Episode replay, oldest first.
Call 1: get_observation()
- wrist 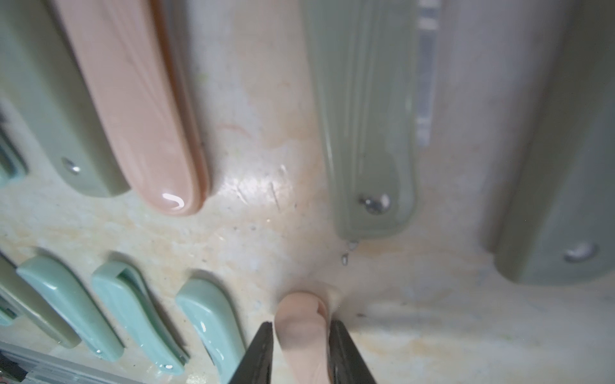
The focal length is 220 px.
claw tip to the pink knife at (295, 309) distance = 1.5cm
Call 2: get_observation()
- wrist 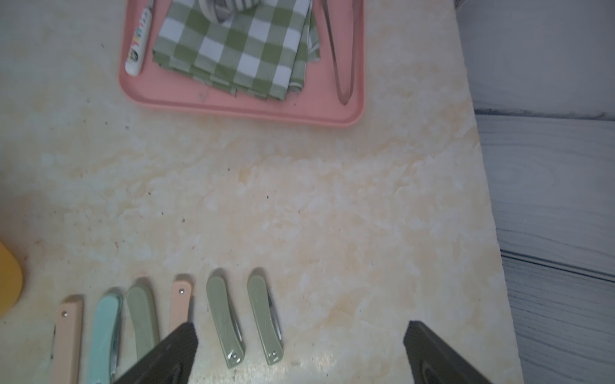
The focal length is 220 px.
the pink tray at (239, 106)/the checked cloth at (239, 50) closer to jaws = The pink tray
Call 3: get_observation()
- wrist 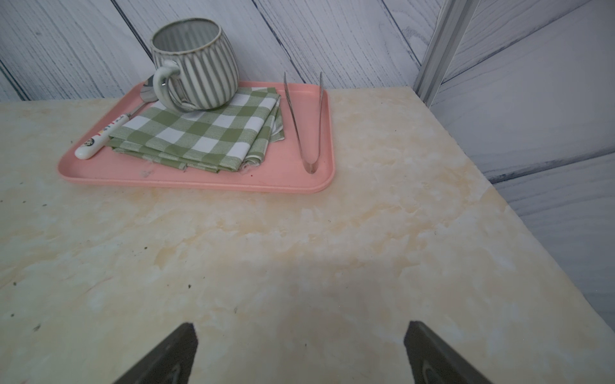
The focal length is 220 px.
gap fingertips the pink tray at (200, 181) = 18.6cm
